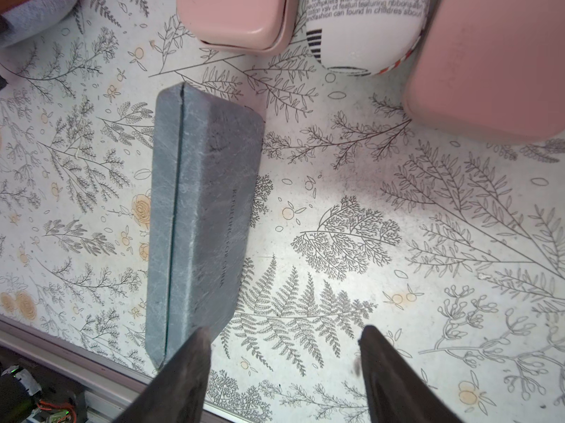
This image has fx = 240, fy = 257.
Identify whichever of the spot at pixel column 54, row 57 and the spot at pixel column 516, row 287 lies farther from the camera.
[A] the spot at pixel column 54, row 57
[B] the spot at pixel column 516, row 287
A
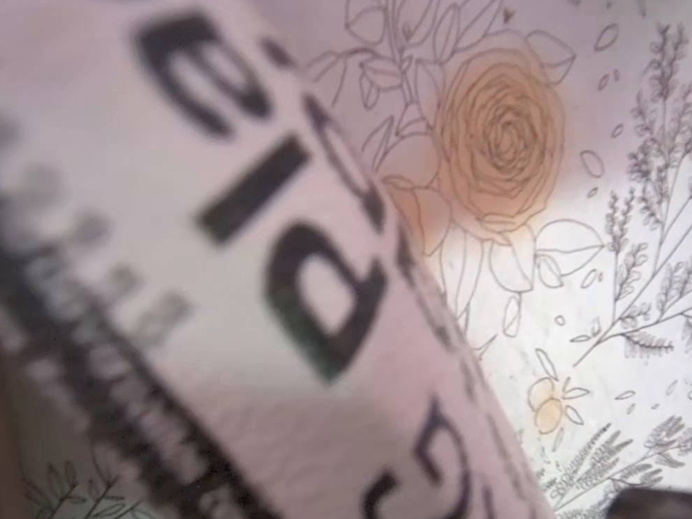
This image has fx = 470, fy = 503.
Identify whichever of the spot at pixel column 639, row 99 and the spot at pixel column 467, row 237 lies farther from the camera.
[A] the spot at pixel column 639, row 99
[B] the spot at pixel column 467, row 237
A
